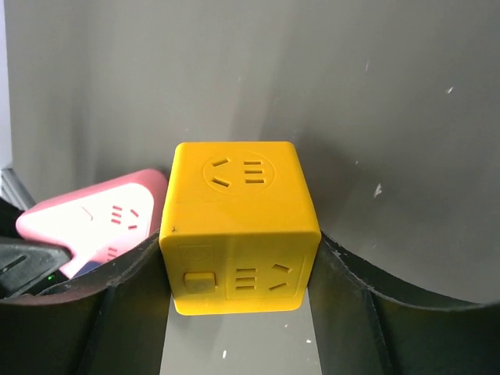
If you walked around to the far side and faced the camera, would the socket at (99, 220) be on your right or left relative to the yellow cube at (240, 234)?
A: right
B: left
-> A
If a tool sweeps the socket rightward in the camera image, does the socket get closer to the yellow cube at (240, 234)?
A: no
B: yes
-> B
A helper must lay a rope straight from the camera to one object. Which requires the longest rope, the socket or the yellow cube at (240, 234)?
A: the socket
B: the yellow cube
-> A
